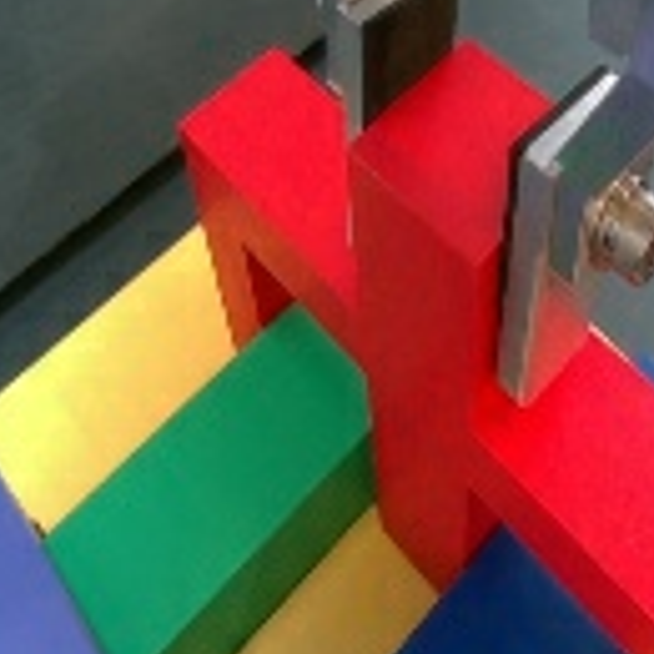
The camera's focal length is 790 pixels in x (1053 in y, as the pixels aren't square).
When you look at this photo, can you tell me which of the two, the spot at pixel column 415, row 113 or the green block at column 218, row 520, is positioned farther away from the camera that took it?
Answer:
green block at column 218, row 520
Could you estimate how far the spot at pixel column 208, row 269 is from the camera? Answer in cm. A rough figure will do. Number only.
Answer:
26
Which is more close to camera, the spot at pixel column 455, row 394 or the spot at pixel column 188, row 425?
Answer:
spot at pixel column 455, row 394
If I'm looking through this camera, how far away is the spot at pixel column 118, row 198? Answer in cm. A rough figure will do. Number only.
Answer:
36
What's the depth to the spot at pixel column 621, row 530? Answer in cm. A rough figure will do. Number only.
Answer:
13
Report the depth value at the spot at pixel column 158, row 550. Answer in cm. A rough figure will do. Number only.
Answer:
19
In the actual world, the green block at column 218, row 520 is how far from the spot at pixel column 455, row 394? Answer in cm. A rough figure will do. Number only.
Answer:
7
